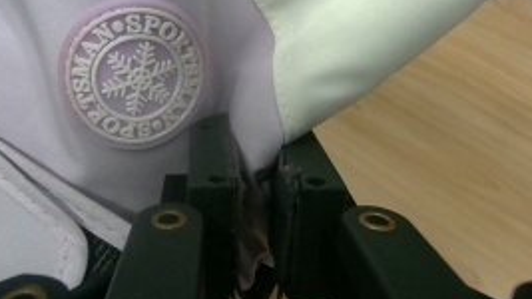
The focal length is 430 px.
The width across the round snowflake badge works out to thirty-one millimetres.
